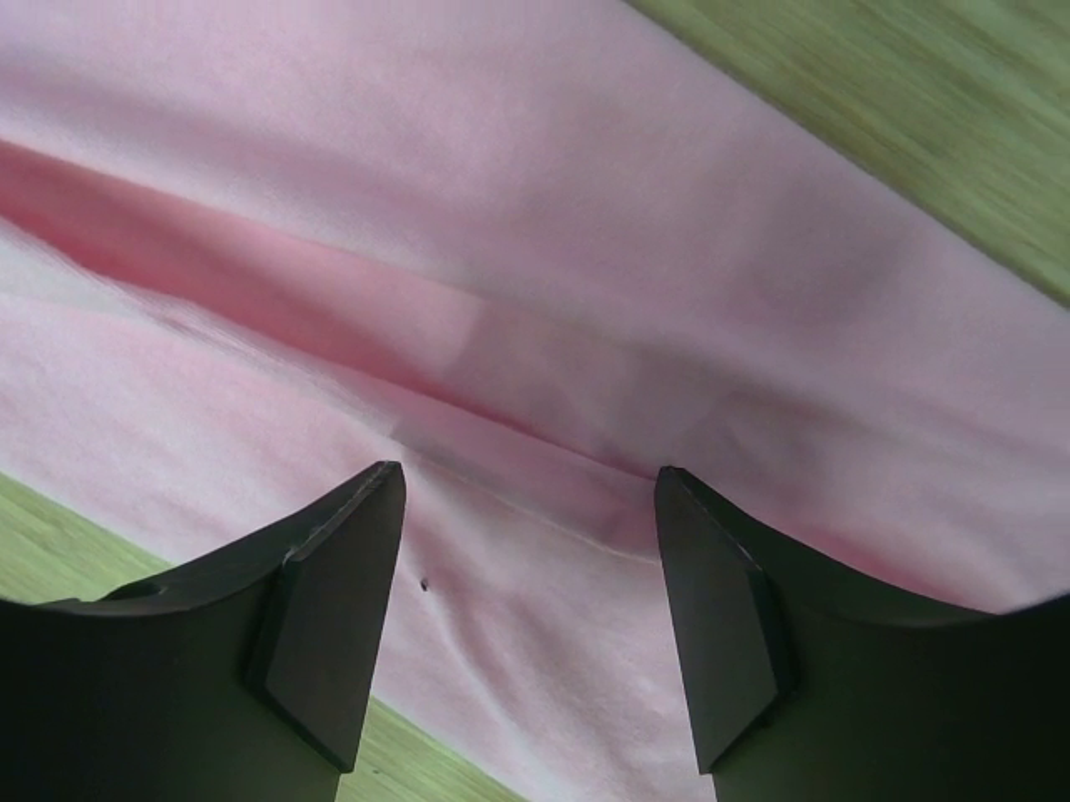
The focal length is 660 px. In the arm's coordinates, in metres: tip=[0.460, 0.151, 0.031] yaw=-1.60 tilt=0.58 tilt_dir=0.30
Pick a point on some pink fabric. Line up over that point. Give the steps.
Pink fabric: at (495, 246)
Going straight down, the gripper lands at: (532, 464)
Error right in the picture ~ -0.009 m
Error up in the picture ~ 0.051 m
Picture right, in the arm's axes = (cos(yaw), sin(yaw)) = (cos(-1.60), sin(-1.60)) = (-0.029, -1.000)
Picture up, in the arm's axes = (-sin(yaw), cos(yaw)) = (1.000, -0.029)
Move = error right * picture right + error up * picture up = -0.009 * (-0.029, -1.000) + 0.051 * (1.000, -0.029) = (0.051, 0.008) m
Goal = tip + move = (0.460, 0.151) + (0.051, 0.008) = (0.511, 0.159) m
Distance to move = sqrt(0.051**2 + 0.008**2) = 0.052 m
Already lined up (within 0.02 m)? 0.052 >= 0.02, so no
